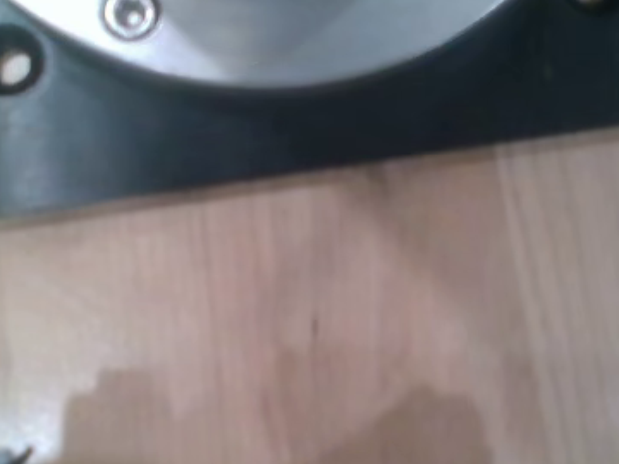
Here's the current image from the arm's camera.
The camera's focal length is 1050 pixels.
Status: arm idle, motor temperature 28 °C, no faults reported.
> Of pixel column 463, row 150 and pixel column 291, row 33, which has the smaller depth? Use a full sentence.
Depth-wise, of pixel column 463, row 150 and pixel column 291, row 33, the nearer is pixel column 291, row 33.
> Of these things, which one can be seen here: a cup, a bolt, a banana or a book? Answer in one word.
Bolt
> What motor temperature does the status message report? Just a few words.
28 °C
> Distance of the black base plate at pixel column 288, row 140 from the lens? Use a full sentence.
The range from the camera to the black base plate at pixel column 288, row 140 is 16.0 cm.
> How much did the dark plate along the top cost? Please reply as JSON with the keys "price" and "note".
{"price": null, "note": "The photo can't show what the plate cost."}
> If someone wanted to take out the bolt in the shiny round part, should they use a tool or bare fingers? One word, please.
Tool
